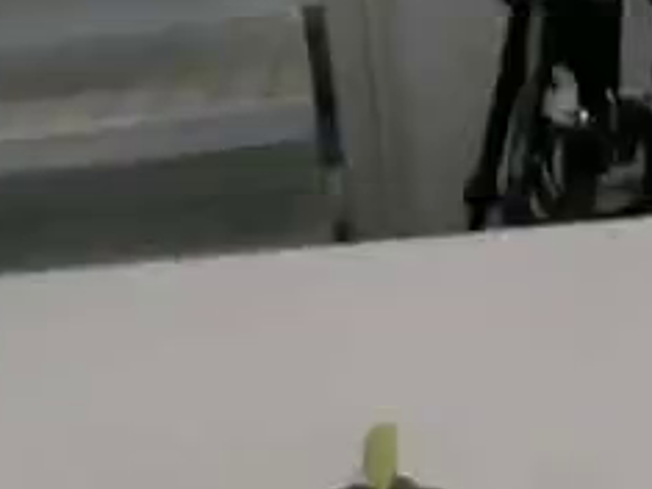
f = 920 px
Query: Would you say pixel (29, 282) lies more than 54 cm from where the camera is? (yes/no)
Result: No
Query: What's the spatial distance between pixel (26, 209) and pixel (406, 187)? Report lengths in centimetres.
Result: ~54.8 cm
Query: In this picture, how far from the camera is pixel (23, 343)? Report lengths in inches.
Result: ~15.0 in
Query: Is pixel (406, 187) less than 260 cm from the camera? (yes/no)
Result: Yes
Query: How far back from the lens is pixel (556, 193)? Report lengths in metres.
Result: ~0.926 m
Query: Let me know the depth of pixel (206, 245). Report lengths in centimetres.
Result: ~130.4 cm
